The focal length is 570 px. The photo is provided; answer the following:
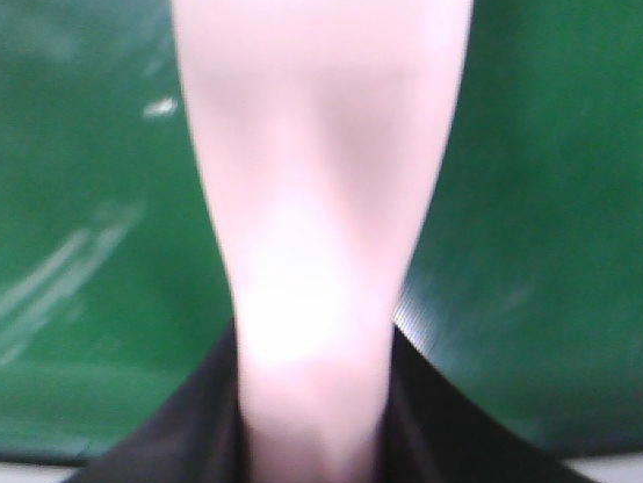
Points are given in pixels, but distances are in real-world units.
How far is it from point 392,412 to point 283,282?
0.080ft

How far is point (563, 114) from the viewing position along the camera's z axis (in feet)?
0.532

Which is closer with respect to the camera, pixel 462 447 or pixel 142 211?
pixel 462 447

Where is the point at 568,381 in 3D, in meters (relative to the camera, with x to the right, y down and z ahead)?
(0.083, 0.047, 0.201)

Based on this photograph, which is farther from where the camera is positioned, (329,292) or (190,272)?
(190,272)

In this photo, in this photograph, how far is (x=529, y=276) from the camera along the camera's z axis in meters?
0.185

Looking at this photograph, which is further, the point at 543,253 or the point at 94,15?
the point at 543,253

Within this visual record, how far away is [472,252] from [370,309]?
100 mm

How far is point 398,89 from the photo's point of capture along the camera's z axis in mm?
89

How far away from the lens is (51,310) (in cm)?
18.4

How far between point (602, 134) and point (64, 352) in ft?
0.593

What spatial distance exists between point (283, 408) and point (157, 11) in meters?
0.109

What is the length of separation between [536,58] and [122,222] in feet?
0.417

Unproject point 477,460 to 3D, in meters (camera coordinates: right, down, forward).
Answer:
(0.018, 0.026, 0.071)

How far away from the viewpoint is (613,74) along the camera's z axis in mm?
158

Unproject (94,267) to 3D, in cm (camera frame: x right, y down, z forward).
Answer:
(-7.1, 0.8, 17.8)

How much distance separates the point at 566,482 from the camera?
64mm

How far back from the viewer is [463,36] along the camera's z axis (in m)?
0.148

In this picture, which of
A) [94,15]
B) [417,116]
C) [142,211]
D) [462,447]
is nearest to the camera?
[462,447]

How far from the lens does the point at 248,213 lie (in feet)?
0.290

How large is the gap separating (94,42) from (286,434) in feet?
0.386

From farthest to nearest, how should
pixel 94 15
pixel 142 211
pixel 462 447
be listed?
pixel 142 211, pixel 94 15, pixel 462 447

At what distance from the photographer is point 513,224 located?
17.7cm
